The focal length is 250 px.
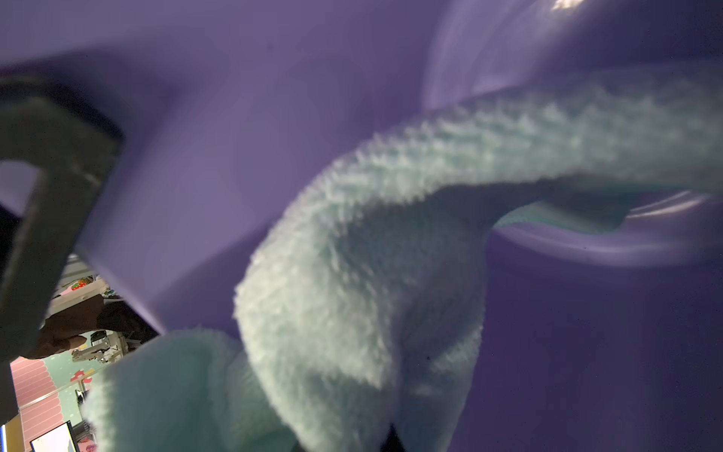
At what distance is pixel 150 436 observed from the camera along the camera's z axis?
0.072 m

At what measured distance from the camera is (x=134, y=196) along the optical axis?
0.247ft

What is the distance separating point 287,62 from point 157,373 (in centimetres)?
9.7

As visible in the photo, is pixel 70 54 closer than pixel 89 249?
Yes

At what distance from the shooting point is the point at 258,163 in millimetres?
88

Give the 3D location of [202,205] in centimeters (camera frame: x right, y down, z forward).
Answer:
(-5.1, -0.5, 8.7)

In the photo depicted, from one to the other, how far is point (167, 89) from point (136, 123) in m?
0.012

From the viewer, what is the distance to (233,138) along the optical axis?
0.268 ft

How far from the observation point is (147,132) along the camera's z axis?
6.9 centimetres

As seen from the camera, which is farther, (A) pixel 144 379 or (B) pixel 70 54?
(A) pixel 144 379

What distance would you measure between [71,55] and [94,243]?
4.8 cm

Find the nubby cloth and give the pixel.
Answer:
[353,274]

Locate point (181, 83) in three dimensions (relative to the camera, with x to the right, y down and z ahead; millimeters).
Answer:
(-45, -34, 67)

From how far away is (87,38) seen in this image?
5.3 cm

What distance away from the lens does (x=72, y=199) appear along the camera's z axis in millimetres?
63

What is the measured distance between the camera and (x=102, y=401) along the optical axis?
6.9cm
